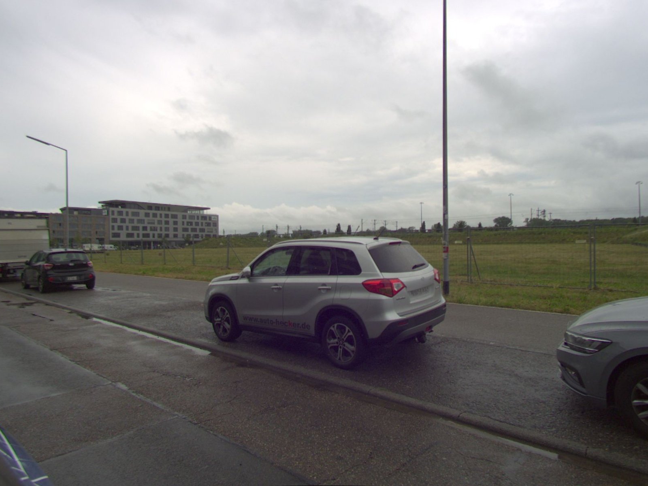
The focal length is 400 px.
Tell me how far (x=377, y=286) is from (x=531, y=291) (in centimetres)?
732

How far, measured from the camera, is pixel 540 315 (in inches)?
293

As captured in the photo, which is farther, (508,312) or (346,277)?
(508,312)

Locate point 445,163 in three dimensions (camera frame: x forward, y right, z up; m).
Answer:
(10.11, 3.06, 1.96)

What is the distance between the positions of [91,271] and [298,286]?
41.0ft

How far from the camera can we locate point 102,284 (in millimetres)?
15619

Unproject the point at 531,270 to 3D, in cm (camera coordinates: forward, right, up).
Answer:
(1675, 869, -113)

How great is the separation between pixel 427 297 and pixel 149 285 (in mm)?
12275

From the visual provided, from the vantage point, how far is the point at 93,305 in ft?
35.2

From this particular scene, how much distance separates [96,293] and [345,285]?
36.4 ft

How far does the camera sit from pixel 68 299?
12.0m

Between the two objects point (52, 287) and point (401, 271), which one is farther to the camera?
point (52, 287)

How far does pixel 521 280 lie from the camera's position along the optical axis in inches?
492

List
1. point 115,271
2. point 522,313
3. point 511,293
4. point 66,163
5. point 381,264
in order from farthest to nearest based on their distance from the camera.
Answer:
point 66,163
point 115,271
point 511,293
point 522,313
point 381,264

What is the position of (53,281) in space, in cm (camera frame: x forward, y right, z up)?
(1403, -929, -128)

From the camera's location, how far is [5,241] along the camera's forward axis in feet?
59.6

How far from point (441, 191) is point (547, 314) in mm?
3799

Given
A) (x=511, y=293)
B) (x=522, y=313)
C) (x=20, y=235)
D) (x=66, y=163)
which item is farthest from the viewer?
(x=66, y=163)

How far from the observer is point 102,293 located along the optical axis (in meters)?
12.7

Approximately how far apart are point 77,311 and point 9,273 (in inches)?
452

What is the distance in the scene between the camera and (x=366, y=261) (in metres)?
4.95

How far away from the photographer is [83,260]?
14798mm

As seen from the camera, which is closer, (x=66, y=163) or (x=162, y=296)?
(x=162, y=296)
